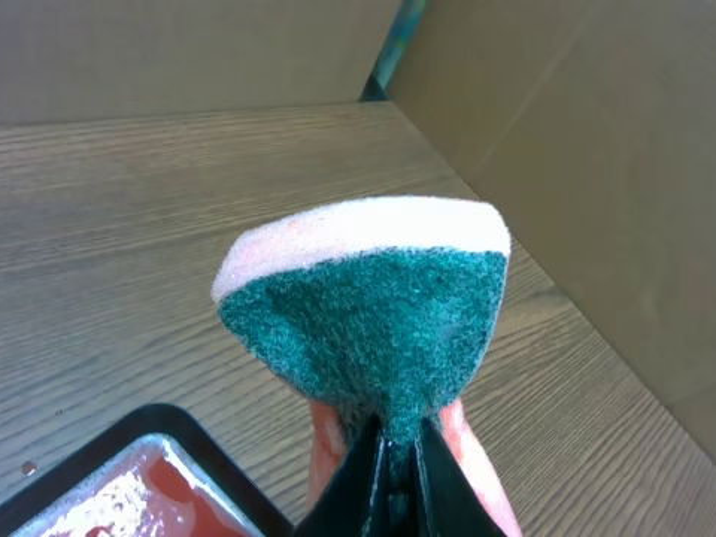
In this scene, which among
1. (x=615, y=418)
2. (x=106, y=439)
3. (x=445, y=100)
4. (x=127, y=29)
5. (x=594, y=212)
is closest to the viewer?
(x=106, y=439)

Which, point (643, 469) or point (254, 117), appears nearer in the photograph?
point (643, 469)

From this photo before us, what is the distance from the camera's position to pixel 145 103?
52.7cm

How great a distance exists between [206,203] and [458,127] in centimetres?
36.3

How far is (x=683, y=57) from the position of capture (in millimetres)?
438

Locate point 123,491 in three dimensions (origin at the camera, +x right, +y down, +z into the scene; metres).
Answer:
(-0.146, 0.139, 0.313)

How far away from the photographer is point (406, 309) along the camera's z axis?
82mm

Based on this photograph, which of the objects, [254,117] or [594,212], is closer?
[594,212]

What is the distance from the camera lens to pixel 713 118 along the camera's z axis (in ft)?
1.420

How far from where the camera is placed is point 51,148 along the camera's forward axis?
467 mm

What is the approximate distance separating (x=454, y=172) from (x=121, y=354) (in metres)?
0.489

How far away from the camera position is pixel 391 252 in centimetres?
7.9

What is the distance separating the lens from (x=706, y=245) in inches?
18.29

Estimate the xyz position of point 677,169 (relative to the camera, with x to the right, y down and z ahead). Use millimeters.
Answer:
(328, -102, 467)

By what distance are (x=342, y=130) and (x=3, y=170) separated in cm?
37.1

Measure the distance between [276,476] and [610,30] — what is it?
530mm

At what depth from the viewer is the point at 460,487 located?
6.5 cm

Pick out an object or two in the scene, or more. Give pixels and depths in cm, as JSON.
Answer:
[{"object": "cardboard wall", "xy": [640, 164], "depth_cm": 49.4}]
